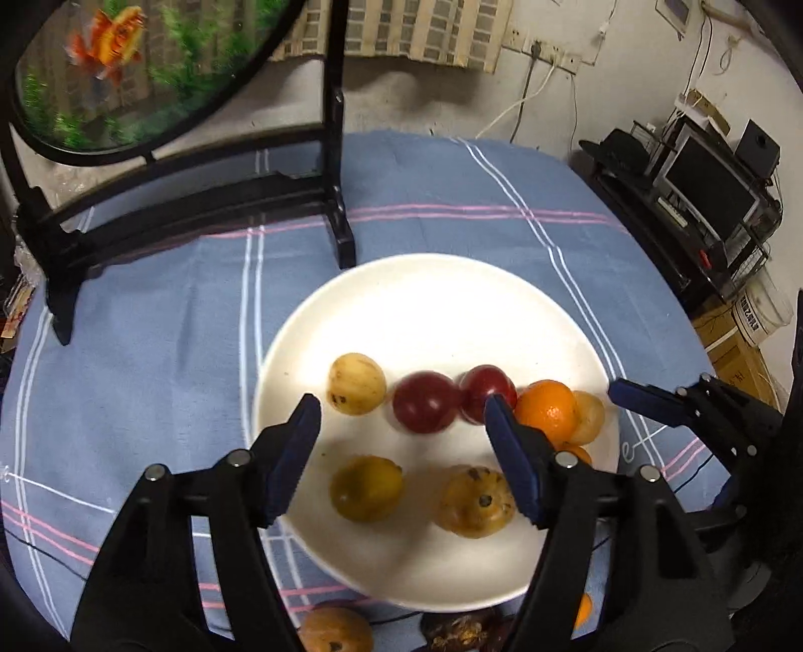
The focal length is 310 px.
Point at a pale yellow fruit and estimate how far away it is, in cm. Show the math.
Pixel: (356, 382)
Edge pixels: (356, 352), (356, 416)
Size in the image = 416 − 352 = 64 px
Actual size ≈ 3.9 cm
Depth = focal length × actual size / size in the image = 310 × 3.9 / 64 = 18.9 cm
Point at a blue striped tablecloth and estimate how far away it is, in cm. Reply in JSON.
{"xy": [150, 351], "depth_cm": 19.3}
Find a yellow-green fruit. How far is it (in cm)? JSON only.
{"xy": [367, 488], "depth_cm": 13.9}
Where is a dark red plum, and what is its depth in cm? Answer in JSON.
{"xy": [425, 407], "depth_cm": 16.7}
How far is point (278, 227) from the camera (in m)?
0.297
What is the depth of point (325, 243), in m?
0.291
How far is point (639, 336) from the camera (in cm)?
26.4
